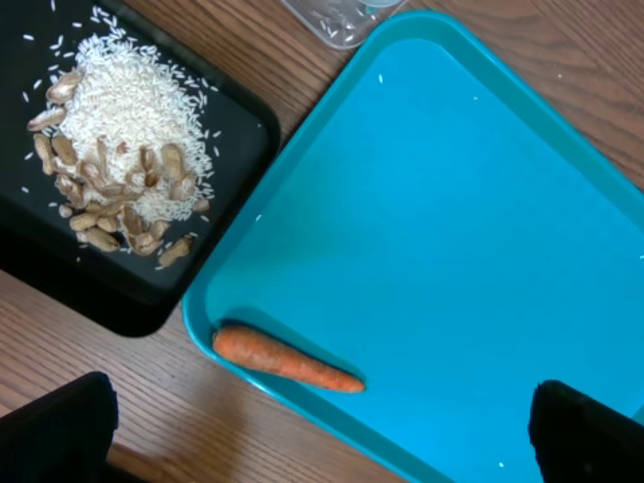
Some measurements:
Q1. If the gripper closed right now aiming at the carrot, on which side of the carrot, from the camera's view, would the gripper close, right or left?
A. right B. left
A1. A.

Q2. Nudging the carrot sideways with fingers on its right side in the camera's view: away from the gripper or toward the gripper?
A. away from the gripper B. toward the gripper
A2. A.

